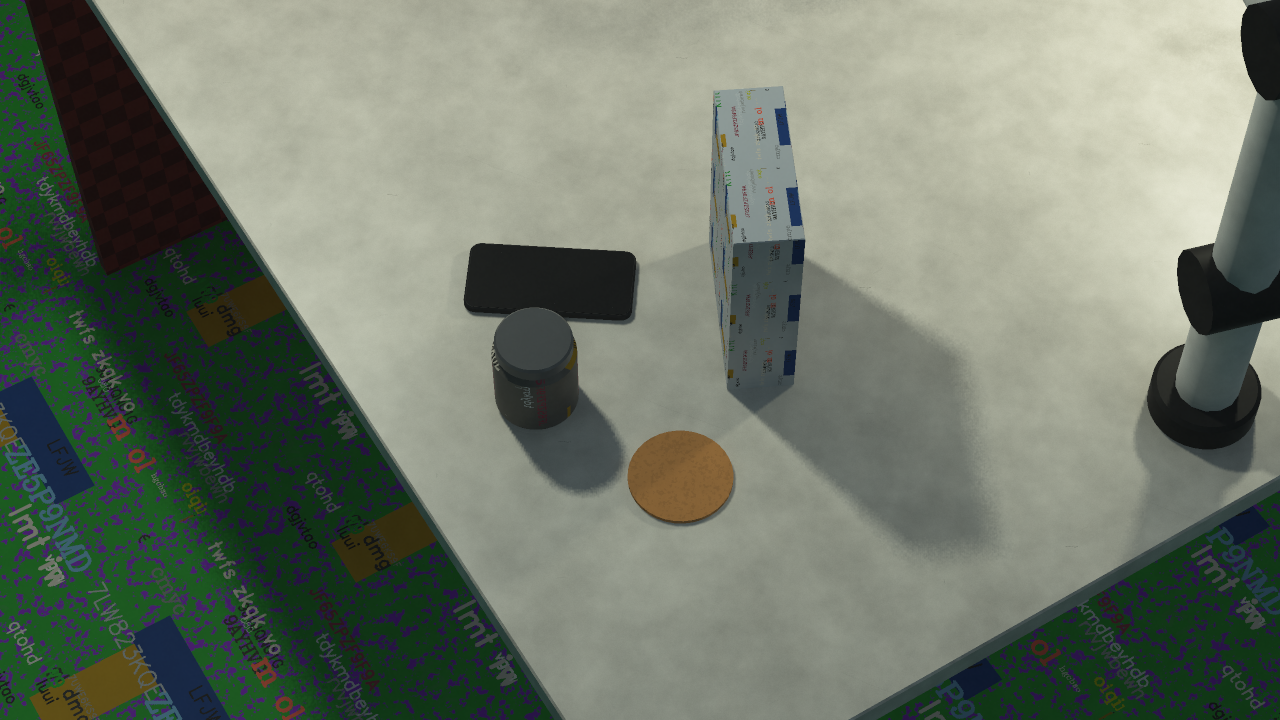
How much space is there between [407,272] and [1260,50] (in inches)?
33.84

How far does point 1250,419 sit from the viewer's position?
2420 mm

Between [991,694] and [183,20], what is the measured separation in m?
1.20

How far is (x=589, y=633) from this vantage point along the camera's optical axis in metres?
2.34

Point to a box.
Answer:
(755, 237)

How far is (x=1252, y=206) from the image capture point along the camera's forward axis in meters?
2.18

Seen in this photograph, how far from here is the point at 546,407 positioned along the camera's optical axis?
241.7 centimetres

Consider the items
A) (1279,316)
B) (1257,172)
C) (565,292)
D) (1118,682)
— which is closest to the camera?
(1257,172)

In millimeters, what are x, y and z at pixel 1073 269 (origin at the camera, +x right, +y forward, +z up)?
(404, 2548, 84)

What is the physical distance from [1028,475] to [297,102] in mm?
799

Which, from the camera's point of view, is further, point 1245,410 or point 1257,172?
point 1245,410

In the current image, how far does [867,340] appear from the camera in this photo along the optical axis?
98.60 inches

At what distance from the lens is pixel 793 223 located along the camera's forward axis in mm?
2299

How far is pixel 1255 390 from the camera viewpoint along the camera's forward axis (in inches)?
95.73

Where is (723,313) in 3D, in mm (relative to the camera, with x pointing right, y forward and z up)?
(75, 2450, 42)

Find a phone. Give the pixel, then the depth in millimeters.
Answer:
[550,281], 2532 millimeters

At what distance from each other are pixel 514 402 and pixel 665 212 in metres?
0.28

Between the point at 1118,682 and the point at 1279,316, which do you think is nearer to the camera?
the point at 1279,316

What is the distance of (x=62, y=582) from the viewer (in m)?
3.22
